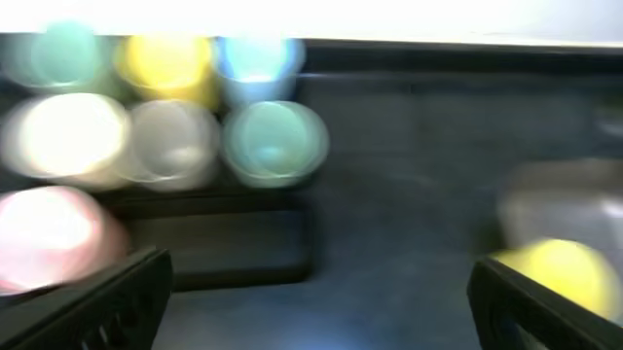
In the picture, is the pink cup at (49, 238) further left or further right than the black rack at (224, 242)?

left

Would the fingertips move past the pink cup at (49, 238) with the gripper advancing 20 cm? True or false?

true

